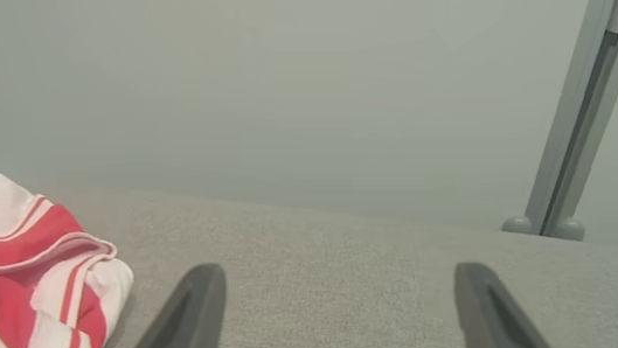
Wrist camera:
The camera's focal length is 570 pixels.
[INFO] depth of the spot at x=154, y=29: 0.692 m.
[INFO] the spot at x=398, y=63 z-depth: 0.684 m.
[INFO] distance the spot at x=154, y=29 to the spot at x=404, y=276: 0.468 m.
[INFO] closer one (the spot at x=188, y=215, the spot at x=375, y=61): The spot at x=188, y=215.
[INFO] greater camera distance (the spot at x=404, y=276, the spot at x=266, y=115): The spot at x=266, y=115.
